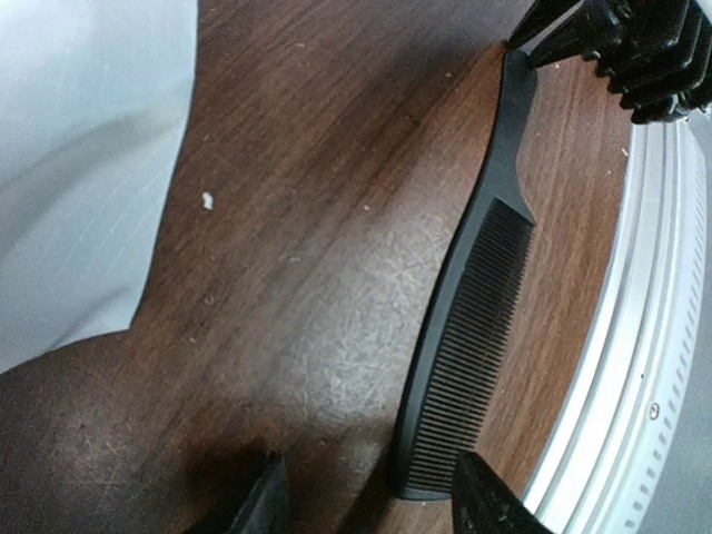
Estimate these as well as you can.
Q1. Which of these is closer to the viewer: pixel (x=181, y=502) or pixel (x=381, y=502)?
[A] pixel (x=181, y=502)
[B] pixel (x=381, y=502)
A1. A

Q2. Tell me if pixel (x=511, y=482) is nearer to the camera than 5 centimetres.
[A] Yes
[B] No
A2. B

Q3. Give me the direct distance from pixel (x=415, y=508) to pixel (x=371, y=516).
A3. 1.6 centimetres

